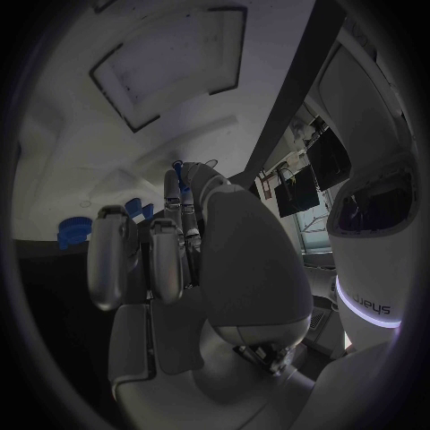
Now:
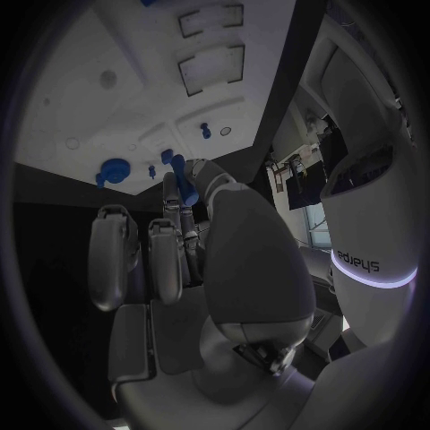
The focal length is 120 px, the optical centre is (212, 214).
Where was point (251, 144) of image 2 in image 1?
[242, 170]
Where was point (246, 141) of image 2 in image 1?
[237, 167]
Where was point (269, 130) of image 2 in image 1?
[264, 151]
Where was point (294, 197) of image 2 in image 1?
[283, 204]
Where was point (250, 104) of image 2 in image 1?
[245, 125]
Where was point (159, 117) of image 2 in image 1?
[108, 165]
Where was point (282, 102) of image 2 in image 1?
[284, 118]
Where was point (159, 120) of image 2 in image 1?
[109, 168]
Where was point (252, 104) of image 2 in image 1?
[247, 124]
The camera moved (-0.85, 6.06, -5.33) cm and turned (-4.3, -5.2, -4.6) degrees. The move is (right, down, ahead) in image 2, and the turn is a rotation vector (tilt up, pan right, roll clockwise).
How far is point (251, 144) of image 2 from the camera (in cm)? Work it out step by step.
In image 1: (242, 170)
Lens distortion: too large to triangulate
Depth ≈ 29.8 cm
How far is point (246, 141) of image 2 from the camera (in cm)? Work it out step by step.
In image 1: (237, 167)
Lens distortion: too large to triangulate
Depth ≈ 27.5 cm
